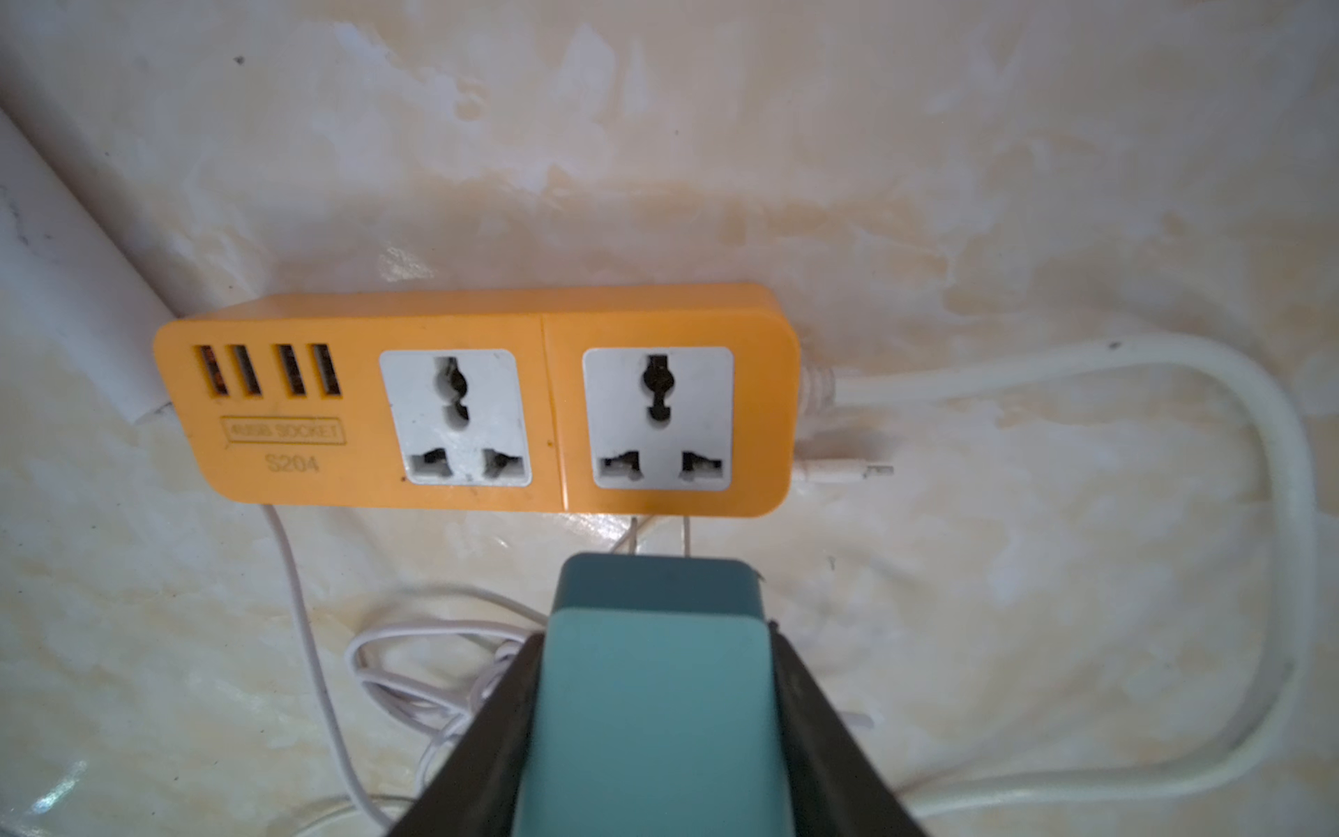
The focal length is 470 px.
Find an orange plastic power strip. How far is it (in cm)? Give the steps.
Pixel: (272, 367)
Endpoints: (172, 400), (796, 400)
Size in the image = 796 - 172 = 624 px
Real size ~ 15.1 cm
Depth = focal length * real size / size in the image = 470 * 15.1 / 624 = 11.4 cm
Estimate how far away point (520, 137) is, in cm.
11.7
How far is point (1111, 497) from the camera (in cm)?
13.5
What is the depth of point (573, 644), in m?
0.079
